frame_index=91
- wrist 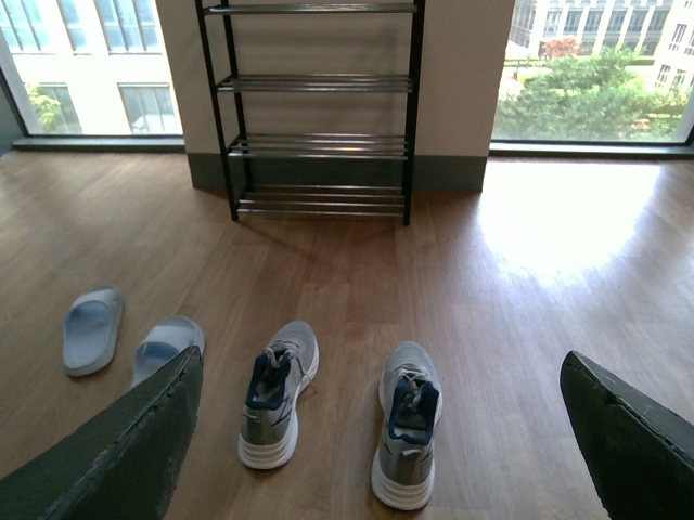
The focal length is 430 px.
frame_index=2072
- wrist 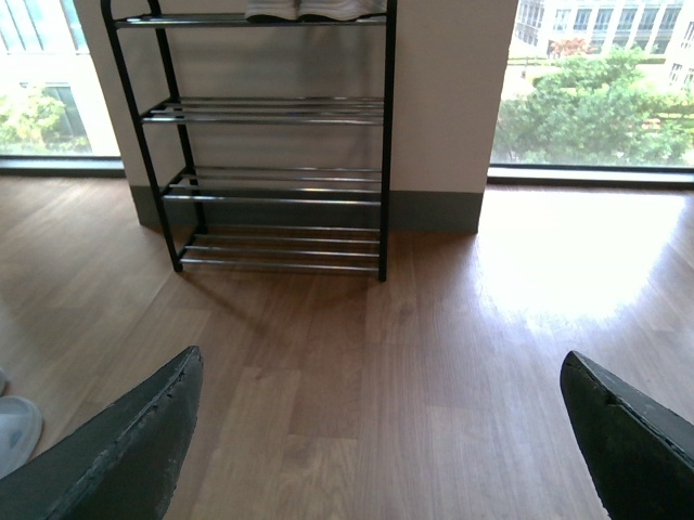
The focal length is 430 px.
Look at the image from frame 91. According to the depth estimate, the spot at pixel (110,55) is one hundred seventy-three centimetres from the camera.
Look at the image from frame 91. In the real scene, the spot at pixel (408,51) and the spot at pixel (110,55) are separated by one hundred twenty-nine centimetres, point to point.
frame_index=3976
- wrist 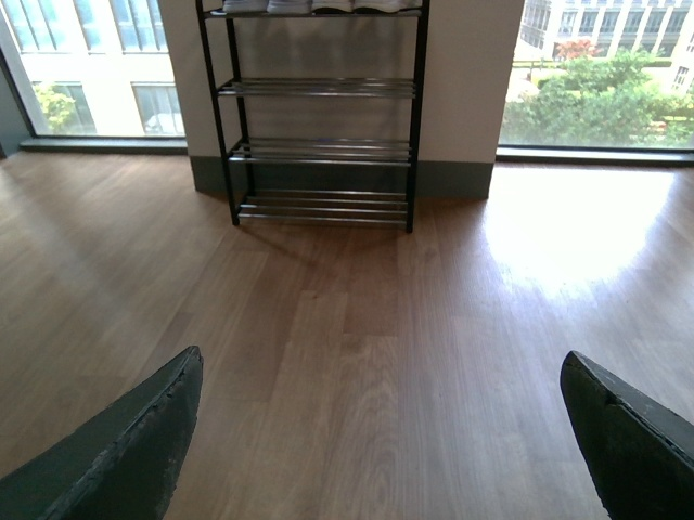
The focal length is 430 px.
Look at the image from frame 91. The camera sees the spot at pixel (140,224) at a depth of one hundred twenty-two centimetres.
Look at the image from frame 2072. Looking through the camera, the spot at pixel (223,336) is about eighty-seven centimetres away.
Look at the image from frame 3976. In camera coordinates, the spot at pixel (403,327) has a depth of eighty-seven centimetres.
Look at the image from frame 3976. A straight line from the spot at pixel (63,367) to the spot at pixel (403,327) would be sixty-five centimetres long.
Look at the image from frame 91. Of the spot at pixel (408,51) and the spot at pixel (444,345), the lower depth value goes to the spot at pixel (444,345).
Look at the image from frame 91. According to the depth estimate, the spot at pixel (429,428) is fifty-six centimetres from the camera.
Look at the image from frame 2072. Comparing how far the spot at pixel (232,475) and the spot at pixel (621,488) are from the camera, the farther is the spot at pixel (232,475).
